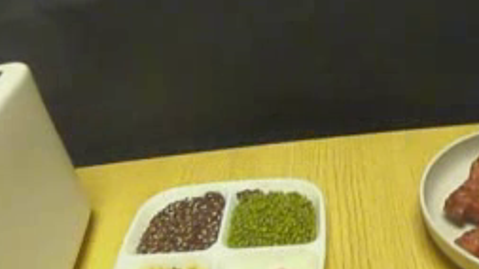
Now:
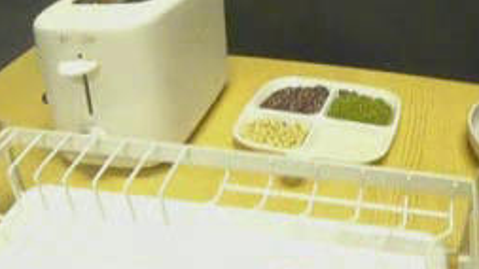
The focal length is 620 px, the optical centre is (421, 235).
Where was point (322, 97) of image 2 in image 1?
[218, 211]
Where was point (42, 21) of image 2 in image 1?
out of view
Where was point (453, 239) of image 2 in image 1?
out of view
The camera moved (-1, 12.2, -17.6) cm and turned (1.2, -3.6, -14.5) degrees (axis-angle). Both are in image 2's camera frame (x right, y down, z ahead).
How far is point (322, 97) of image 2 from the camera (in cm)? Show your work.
Match in image 1: (218, 211)
Lens distortion: too large to triangulate
Depth by eye ~ 67.5 cm
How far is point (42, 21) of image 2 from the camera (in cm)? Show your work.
Match in image 1: out of view, so can't triangulate
Depth by eye ~ 42.1 cm
